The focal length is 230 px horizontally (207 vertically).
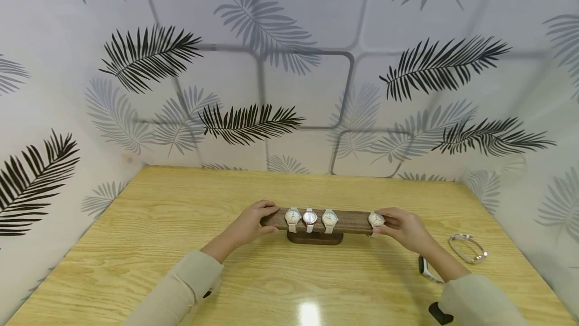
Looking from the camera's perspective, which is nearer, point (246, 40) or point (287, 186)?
point (246, 40)

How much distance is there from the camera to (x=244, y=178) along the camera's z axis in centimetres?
69.8

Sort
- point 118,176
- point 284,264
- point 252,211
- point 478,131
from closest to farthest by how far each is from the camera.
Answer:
point 252,211, point 284,264, point 478,131, point 118,176

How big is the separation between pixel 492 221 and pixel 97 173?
3.247ft

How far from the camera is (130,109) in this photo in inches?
23.05

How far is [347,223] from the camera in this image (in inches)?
19.28

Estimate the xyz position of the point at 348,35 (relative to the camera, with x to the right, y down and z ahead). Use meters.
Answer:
(0.115, -0.269, 0.443)

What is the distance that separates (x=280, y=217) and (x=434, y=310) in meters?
0.312

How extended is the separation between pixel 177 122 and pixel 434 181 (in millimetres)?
769

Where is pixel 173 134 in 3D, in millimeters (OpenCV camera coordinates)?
(-316, -88, 642)

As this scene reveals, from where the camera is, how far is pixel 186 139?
65.4cm

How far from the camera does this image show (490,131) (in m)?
0.558

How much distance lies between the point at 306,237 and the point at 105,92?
1.905 feet

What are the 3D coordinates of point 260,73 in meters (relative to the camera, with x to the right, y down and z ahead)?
(-0.061, -0.215, 0.505)

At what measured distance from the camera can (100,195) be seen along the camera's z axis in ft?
1.922

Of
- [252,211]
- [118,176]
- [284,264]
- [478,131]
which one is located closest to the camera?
[252,211]

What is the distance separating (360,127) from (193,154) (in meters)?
0.484

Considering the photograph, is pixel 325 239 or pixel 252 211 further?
pixel 325 239

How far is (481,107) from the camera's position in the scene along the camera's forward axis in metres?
0.513

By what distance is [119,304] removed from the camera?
0.421m

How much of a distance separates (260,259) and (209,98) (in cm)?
42.4

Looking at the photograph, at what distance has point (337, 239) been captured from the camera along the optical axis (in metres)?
0.528
